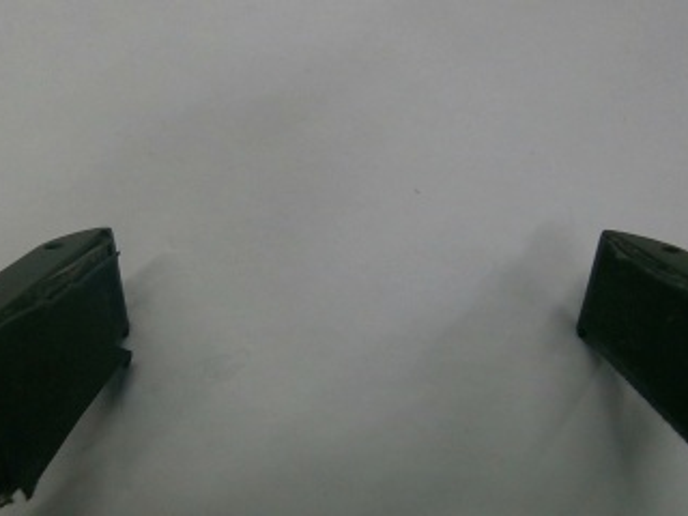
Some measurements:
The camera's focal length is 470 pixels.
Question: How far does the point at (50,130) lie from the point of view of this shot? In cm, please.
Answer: Maybe 10.1cm.

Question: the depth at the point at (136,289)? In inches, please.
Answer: Maybe 3.5in.

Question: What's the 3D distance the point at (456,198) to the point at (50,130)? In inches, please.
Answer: About 3.6in apart.

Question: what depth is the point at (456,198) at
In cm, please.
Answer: About 10.3cm.

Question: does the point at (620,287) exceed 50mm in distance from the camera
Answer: yep

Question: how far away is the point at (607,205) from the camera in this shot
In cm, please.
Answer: The camera is 10.5cm from the point at (607,205).

